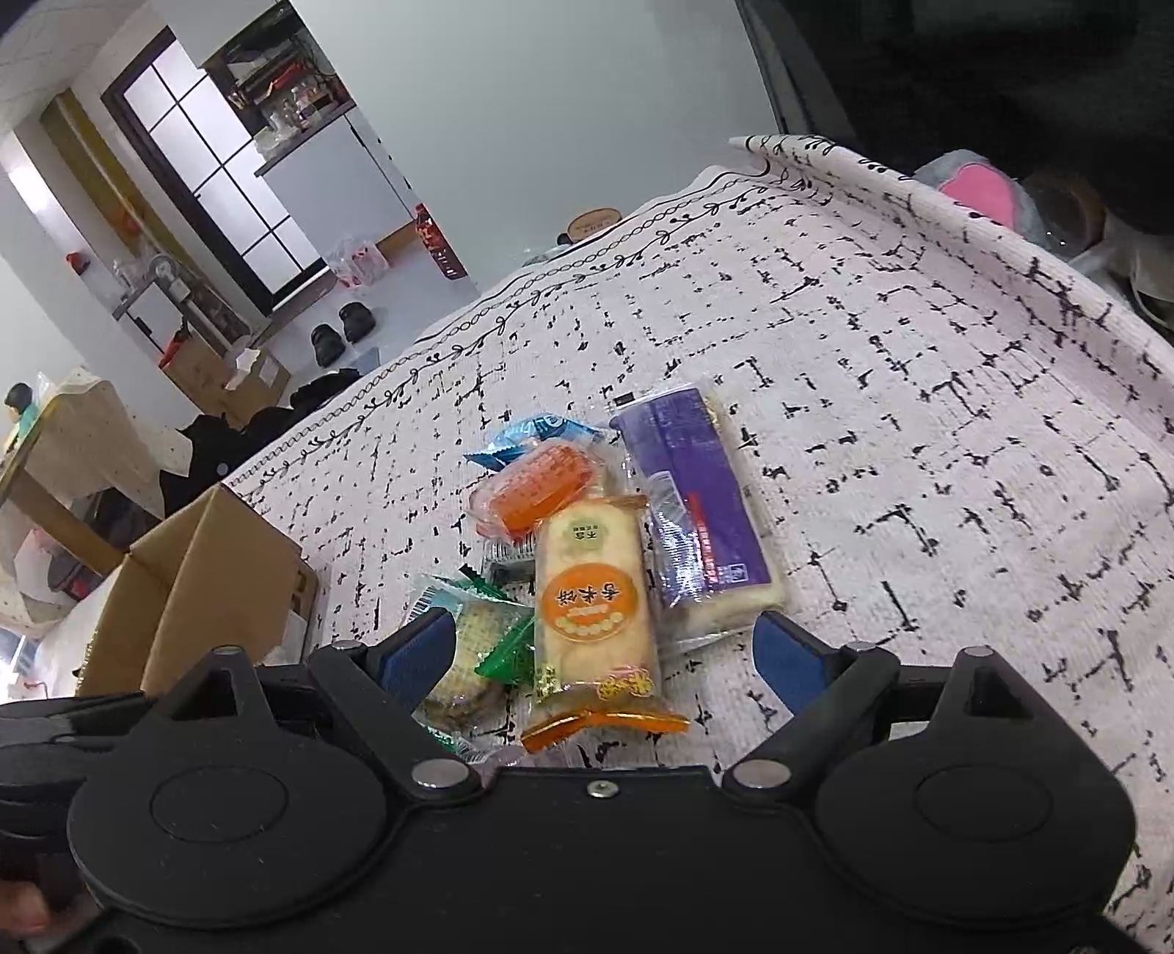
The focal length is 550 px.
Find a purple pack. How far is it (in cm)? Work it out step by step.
Position in the image: (698, 514)
Opposite edges: (652, 527), (747, 500)
Size in pixels = sqrt((747 - 652)**2 + (527 - 500)**2) = 99 px
Physical size ~ 3.9 cm
Distance = focal length * physical size / size in pixels = 550 * 3.9 / 99 = 21.7 cm
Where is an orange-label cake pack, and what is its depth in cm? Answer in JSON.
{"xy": [591, 595], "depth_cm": 18.1}
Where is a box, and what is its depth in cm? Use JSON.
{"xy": [199, 573], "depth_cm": 24.1}
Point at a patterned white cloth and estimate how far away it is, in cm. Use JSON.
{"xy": [918, 353], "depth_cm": 22.4}
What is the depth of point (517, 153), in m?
1.17
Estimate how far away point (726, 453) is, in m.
0.23
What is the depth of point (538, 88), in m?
1.05
